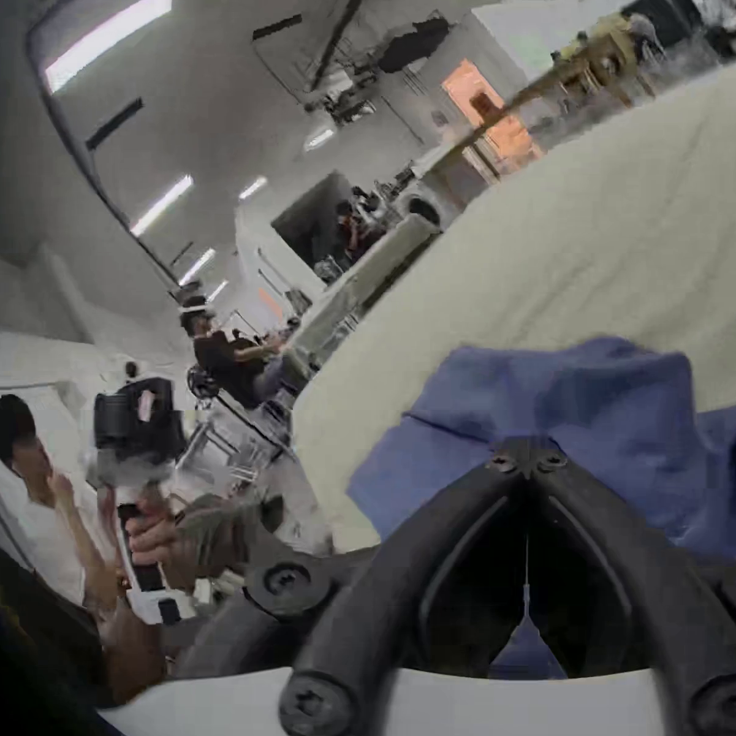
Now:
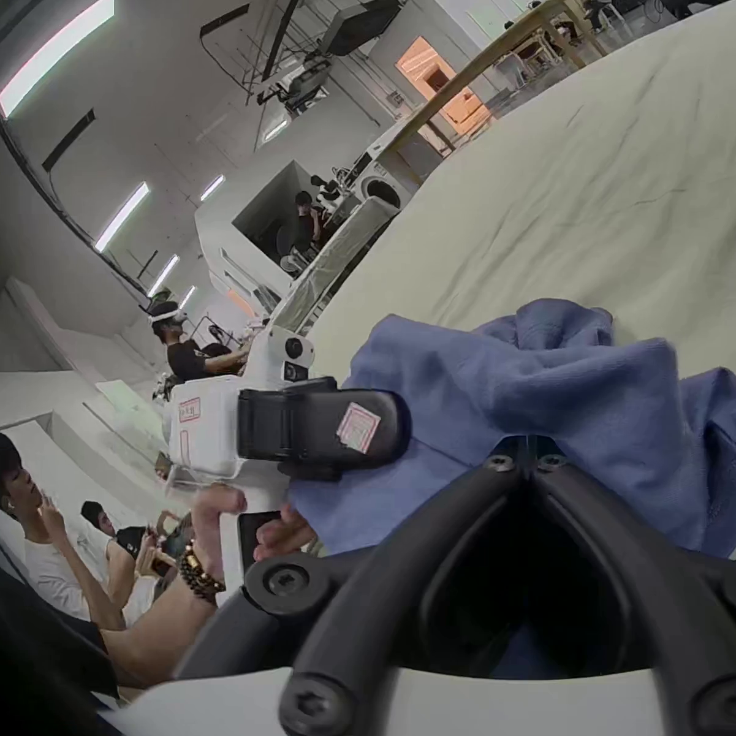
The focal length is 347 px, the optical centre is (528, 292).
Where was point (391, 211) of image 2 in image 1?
[431, 229]
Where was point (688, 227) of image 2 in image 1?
[729, 279]
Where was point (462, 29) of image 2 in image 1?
[508, 54]
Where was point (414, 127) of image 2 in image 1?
[458, 149]
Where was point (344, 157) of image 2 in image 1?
[386, 172]
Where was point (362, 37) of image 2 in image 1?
[411, 55]
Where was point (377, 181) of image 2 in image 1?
[418, 199]
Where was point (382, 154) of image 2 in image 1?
[425, 174]
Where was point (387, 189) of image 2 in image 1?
[428, 208]
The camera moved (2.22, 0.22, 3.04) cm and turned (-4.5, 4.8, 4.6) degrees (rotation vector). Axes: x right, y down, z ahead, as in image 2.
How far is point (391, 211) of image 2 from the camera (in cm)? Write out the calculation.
Match in image 1: (431, 229)
Lens distortion: too large to triangulate
Depth ≈ 209.1 cm
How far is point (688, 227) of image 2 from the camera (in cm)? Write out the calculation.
Match in image 1: (729, 279)
Lens distortion: too large to triangulate
Depth ≈ 18.6 cm
